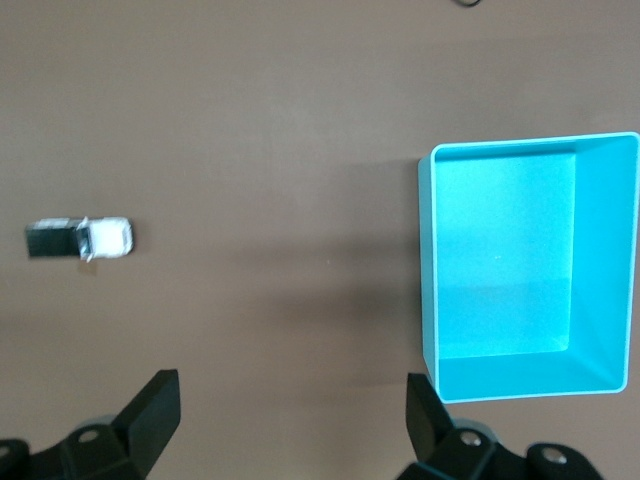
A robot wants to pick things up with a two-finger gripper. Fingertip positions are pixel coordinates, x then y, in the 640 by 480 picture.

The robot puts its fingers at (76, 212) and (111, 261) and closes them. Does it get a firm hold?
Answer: Yes

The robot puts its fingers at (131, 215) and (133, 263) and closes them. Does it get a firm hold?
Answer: No

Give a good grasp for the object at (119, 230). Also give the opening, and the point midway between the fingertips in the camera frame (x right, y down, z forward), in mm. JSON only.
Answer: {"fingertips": [[83, 213], [87, 261]], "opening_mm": 69, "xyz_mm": [-339, -6, 549]}

